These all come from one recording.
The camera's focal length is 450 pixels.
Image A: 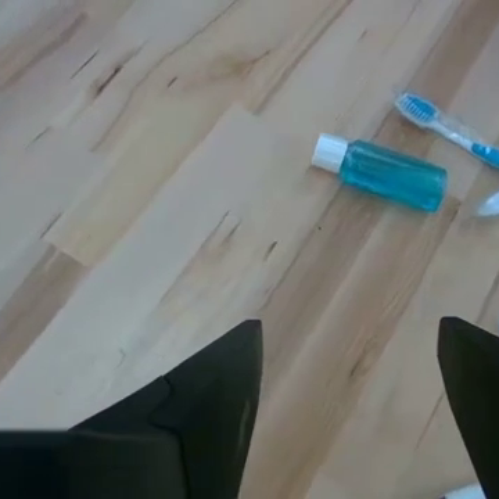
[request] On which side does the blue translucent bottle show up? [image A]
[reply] Right.
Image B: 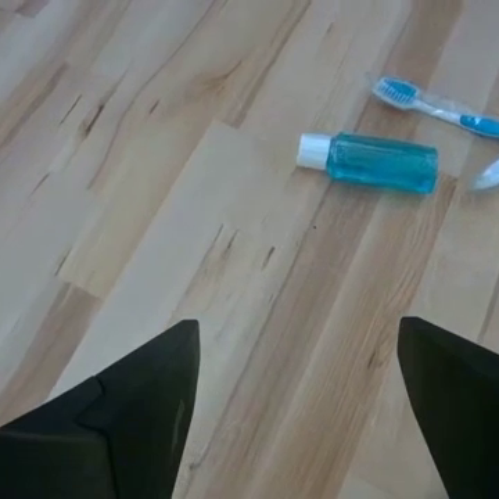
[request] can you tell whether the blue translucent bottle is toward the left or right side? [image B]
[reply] Right.
